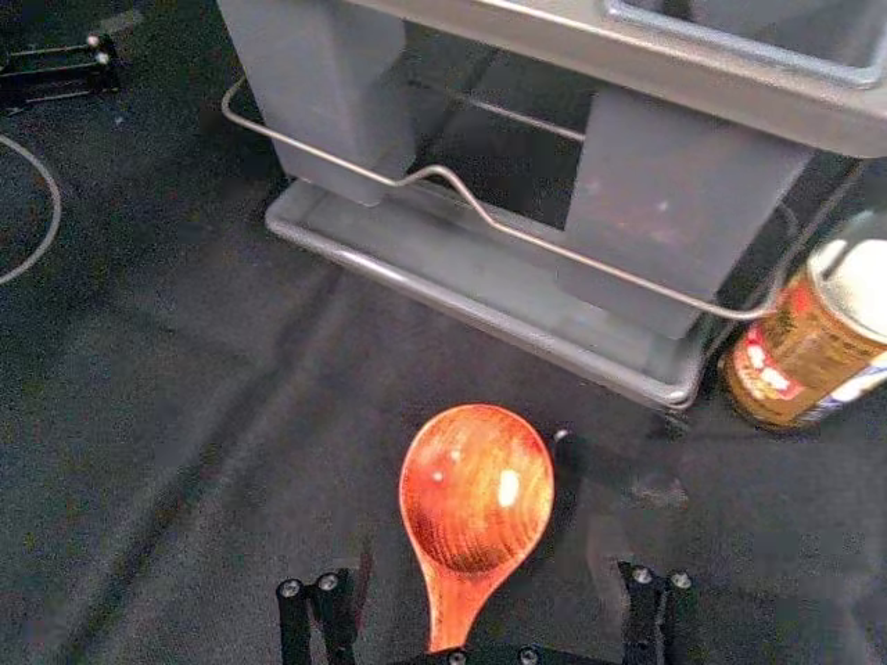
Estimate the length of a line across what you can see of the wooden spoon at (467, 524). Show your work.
Physical span ≈ 5.7 cm
Endpoints: (408, 536), (550, 508)
Span in pixels = √((550 − 408)² + (536 − 508)²) = 145 px
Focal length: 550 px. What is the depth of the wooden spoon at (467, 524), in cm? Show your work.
Depth = focal length × physical span ÷ span in pixels = 550 × 5.7 ÷ 145 = 21.6 cm
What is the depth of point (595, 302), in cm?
24.3
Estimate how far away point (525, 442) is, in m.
0.223
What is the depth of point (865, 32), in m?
0.139
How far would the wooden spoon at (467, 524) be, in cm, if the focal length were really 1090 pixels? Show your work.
Depth = focal length × physical span ÷ span in pixels = 1090 × 5.7 ÷ 145 = 42.8 cm
